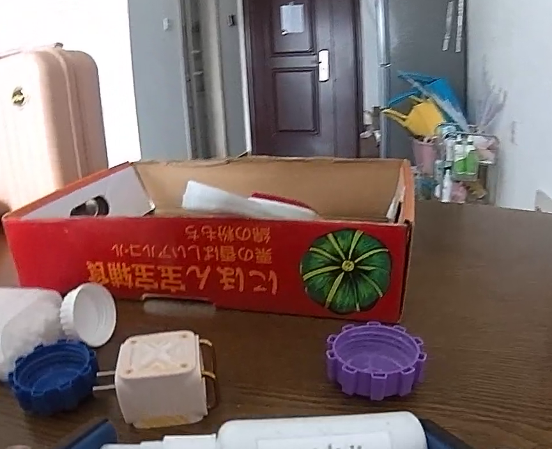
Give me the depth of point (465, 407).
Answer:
Approximately 0.7 ft
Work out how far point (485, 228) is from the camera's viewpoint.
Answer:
Approximately 1.6 ft
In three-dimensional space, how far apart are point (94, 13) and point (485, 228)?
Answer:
Approximately 9.4 ft
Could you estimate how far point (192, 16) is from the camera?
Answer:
Approximately 12.2 ft
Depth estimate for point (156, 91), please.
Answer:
Approximately 10.1 ft
